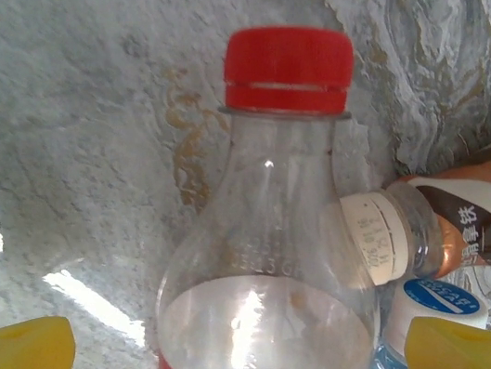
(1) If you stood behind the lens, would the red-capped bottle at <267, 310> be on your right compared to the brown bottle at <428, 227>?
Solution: no
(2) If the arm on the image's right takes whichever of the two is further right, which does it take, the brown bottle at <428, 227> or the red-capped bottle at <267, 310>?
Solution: the brown bottle
